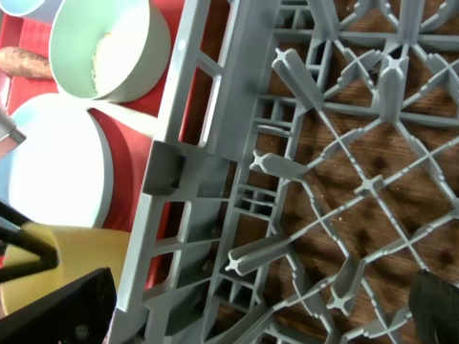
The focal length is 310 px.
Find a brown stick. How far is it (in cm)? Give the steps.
Pixel: (20, 62)
Opposite edges: (23, 77), (26, 49)
Apparent span = sqrt((26 - 23)^2 + (77 - 49)^2) = 28 px
Physical span: about 3.0 cm
Depth = focal length * physical span / apparent span = 310 * 3.0 / 28 = 33.2 cm
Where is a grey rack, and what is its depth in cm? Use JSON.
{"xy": [179, 172], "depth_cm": 18.6}
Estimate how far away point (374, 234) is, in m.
0.216
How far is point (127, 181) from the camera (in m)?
0.300
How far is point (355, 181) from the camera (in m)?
0.223
